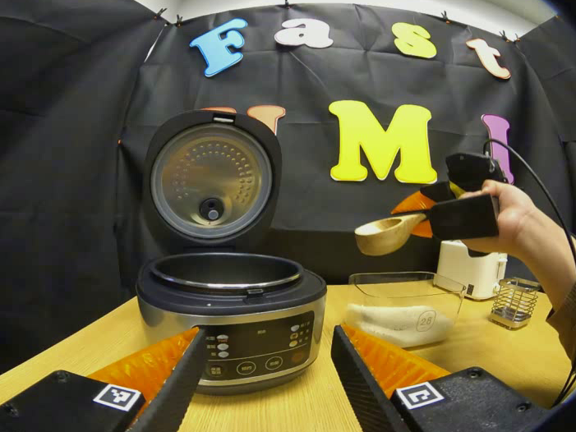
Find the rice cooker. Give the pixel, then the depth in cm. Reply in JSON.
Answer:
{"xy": [233, 317], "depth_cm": 18.8}

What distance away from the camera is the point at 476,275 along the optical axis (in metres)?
0.510

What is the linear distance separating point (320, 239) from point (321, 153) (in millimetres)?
281

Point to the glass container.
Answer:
(403, 307)

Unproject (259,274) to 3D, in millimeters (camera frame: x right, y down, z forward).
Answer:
(-41, 97, 367)

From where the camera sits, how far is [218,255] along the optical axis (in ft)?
1.214

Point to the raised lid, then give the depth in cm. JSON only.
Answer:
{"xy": [212, 179], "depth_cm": 37.8}

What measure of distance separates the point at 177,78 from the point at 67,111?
42.9 centimetres

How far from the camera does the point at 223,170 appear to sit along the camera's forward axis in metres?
0.381

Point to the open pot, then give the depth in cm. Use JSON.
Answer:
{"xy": [224, 273], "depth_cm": 36.4}

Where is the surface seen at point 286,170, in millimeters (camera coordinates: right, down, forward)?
(-4, -148, 734)

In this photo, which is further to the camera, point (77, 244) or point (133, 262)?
point (133, 262)

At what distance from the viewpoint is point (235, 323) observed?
7.39 inches

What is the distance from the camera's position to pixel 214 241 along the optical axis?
38.9cm

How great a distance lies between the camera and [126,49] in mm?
670

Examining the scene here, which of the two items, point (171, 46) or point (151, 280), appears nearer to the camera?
point (151, 280)

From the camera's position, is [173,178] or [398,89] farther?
[398,89]

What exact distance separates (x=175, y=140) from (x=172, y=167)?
45mm

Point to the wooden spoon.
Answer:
(389,234)

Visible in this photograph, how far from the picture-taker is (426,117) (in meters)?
0.688

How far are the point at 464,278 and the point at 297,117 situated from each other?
2.324ft

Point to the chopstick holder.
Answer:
[513, 303]

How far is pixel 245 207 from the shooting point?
1.368 feet
